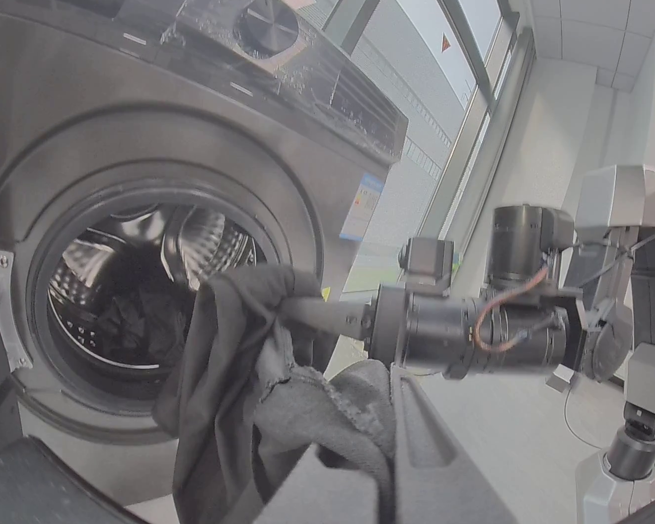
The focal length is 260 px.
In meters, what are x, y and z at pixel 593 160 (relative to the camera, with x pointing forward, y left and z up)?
(1.374, -2.287, 0.851)

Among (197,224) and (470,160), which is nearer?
(197,224)

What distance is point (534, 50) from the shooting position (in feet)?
4.843

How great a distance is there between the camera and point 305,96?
0.833ft

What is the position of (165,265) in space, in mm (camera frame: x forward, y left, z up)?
(529, 353, -15)

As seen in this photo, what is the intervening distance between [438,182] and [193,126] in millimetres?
2080

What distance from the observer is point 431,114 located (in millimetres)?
1462

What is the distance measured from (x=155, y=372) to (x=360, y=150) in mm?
471

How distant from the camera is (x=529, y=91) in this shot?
5.435 ft

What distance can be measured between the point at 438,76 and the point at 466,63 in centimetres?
46.3

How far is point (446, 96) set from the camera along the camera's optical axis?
4.817 ft

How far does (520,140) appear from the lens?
5.882ft

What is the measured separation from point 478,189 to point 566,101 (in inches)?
51.77

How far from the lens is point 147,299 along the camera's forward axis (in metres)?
0.430

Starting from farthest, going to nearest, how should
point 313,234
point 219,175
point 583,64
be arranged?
point 583,64 > point 313,234 > point 219,175

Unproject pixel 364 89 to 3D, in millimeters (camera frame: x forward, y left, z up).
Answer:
(308, -44, 240)

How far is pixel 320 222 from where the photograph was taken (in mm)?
378

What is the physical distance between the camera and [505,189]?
1.942 m

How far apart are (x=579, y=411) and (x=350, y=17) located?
7.993ft

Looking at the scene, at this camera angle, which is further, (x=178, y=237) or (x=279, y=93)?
(x=178, y=237)

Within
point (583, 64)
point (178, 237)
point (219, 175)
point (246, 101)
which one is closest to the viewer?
point (246, 101)

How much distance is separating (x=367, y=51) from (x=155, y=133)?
45.17 inches

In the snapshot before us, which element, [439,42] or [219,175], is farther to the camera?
[439,42]
